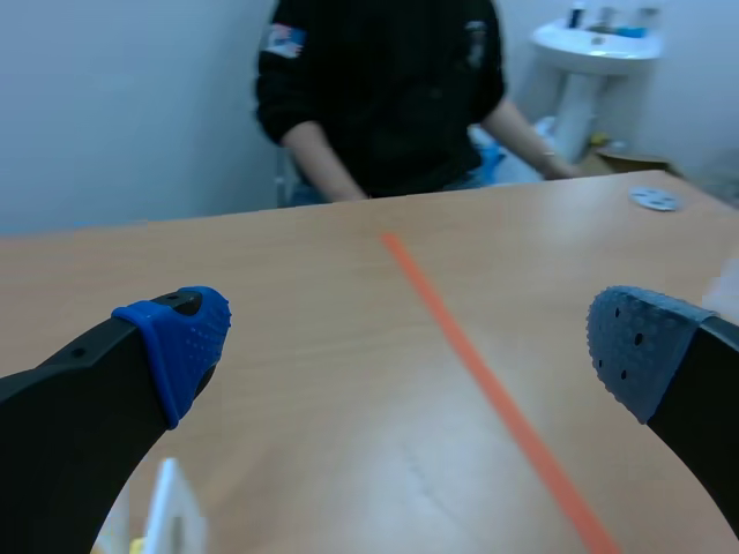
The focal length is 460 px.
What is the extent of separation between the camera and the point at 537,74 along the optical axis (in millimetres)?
2287

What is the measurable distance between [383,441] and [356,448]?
23 mm

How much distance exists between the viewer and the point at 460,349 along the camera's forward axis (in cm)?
44.1

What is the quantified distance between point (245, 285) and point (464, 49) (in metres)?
0.636

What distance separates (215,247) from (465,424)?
0.354 metres

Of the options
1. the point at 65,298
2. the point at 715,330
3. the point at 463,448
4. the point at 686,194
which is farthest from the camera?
the point at 686,194

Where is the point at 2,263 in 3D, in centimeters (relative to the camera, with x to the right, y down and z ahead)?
(-40.3, -2.4, 48.9)

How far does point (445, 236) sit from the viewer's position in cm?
60.5

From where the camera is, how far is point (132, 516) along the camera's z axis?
11.72 inches

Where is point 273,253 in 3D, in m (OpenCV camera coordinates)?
(-0.120, -0.039, 0.545)

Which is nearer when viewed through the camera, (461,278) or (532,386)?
(532,386)

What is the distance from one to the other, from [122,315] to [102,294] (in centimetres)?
44.4

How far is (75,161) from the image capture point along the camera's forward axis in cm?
80.4

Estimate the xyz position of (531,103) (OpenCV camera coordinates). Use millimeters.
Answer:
(835, -963, 2379)

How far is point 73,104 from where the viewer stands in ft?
2.482

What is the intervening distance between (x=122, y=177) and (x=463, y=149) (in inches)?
26.94

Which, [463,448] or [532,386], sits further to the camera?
[532,386]

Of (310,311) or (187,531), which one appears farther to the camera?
(310,311)

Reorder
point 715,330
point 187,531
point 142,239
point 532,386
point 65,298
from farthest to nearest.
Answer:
point 142,239, point 65,298, point 532,386, point 187,531, point 715,330

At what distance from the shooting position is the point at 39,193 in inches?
31.24

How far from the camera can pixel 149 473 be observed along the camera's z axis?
0.321m

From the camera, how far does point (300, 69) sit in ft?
2.656

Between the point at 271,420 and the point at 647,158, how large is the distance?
2.717 m
